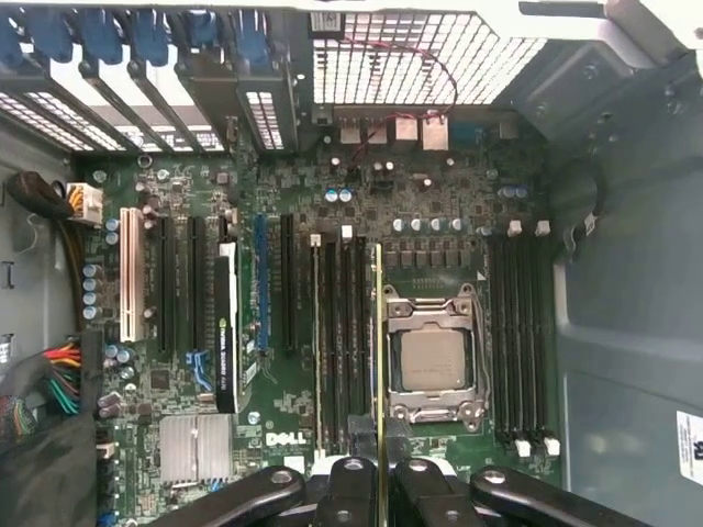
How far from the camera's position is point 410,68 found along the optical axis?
0.227 meters

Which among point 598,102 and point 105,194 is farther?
point 105,194

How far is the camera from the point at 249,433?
291mm

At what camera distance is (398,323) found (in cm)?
29.5

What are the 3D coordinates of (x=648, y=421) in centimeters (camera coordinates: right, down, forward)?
(15.5, 7.9, 22.4)

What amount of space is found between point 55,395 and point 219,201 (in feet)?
0.500

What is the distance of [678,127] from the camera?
198 millimetres

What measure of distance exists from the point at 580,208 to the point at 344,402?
20.0 centimetres

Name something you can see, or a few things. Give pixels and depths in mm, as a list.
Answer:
- socket (434, 360): 294 mm

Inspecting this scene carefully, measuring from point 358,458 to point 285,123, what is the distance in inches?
7.40

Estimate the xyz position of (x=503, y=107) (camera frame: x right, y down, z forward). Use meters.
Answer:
(0.099, -0.105, 0.278)

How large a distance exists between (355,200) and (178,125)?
12.1 cm

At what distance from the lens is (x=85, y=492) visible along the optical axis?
0.807 feet

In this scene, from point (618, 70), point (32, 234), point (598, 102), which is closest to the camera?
point (618, 70)

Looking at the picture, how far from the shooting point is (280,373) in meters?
0.294

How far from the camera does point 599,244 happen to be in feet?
0.868

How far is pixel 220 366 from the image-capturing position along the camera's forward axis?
224 millimetres

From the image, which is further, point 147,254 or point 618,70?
point 147,254
